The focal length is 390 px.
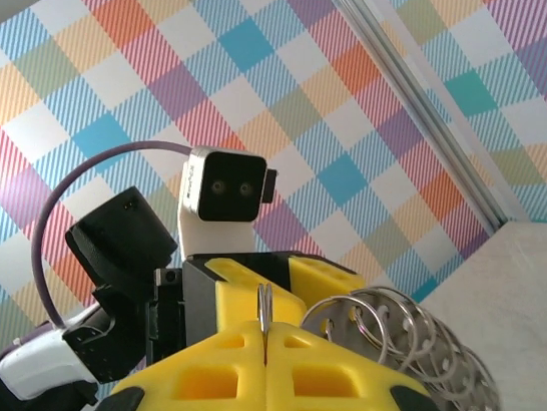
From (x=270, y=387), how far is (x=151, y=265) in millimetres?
243

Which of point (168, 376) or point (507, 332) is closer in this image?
point (168, 376)

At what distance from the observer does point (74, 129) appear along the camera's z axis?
0.730 m

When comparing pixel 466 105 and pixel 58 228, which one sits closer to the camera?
pixel 58 228

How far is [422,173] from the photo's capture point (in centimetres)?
90.5

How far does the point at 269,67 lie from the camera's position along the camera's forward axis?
819 mm

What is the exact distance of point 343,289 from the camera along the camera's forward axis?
0.189 m

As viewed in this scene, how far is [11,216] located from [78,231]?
55.4 centimetres

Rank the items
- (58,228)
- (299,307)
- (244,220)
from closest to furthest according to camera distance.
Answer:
1. (299,307)
2. (244,220)
3. (58,228)

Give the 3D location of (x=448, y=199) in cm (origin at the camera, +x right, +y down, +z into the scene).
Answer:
(40.3, -1.3, 92.2)

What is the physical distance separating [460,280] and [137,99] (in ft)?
2.426

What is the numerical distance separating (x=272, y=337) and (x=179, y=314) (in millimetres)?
138

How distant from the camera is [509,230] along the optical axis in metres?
0.855

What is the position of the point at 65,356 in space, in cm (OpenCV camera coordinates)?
(-18.5, 13.4, 34.5)

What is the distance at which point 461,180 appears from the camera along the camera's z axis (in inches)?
36.24

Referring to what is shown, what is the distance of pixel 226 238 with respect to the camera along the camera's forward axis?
238 mm

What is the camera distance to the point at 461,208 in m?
0.931

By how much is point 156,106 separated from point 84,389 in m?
0.515

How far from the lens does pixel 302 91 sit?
0.835 meters

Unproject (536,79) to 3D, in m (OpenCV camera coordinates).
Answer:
(0.424, -0.203, 0.640)

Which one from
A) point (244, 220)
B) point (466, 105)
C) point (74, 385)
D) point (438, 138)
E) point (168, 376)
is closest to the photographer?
point (168, 376)

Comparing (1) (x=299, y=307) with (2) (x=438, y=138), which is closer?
(1) (x=299, y=307)
